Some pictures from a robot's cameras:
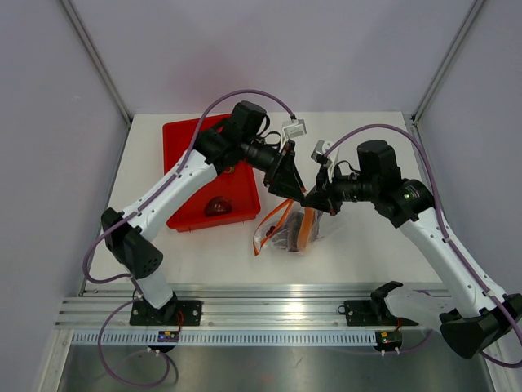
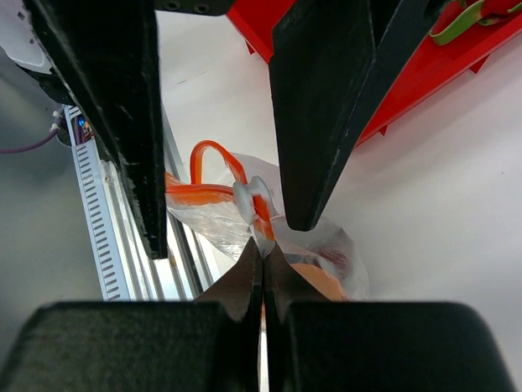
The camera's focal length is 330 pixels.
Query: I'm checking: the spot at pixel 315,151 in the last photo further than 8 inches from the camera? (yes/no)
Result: No
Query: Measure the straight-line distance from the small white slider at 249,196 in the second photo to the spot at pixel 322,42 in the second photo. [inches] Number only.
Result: 2.1
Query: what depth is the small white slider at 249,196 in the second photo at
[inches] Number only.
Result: 4.6
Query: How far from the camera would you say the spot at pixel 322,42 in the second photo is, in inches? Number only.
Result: 3.8
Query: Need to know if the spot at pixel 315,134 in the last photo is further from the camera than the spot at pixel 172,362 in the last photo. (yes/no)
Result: Yes
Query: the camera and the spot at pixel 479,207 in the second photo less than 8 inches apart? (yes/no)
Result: No
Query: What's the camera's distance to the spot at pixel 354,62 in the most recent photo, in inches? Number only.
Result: 3.4
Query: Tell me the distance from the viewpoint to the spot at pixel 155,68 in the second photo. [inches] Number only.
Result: 2.5
